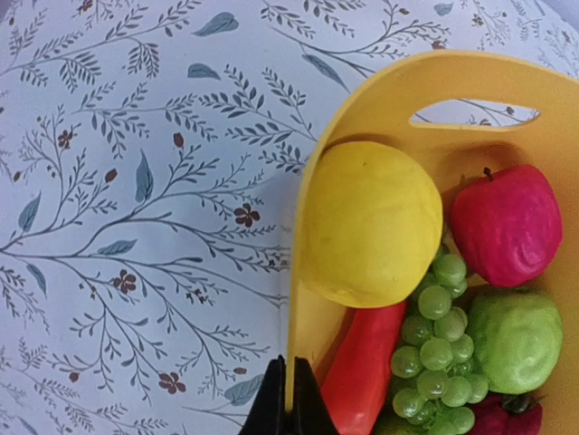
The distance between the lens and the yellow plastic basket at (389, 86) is 3.8 in.
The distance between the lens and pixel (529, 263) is 5.2 in.
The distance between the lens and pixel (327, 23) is 7.6 in.
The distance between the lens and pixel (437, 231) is 5.0 in.
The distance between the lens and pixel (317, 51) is 7.6 in.
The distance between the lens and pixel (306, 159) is 7.5 in.
